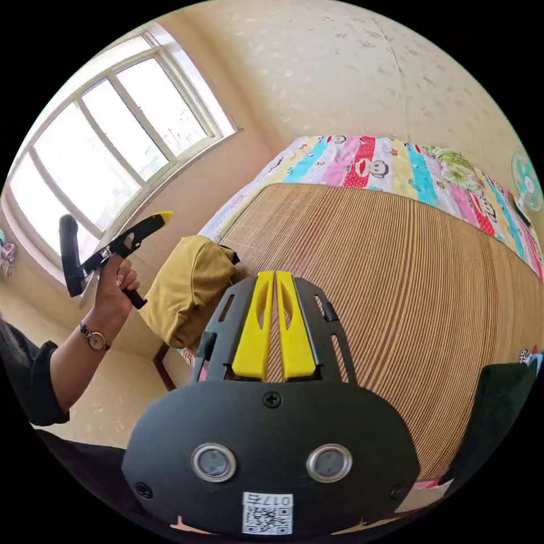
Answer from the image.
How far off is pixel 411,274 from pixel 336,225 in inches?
12.2
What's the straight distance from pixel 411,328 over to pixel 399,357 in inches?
3.0
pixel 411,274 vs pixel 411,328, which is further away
pixel 411,274
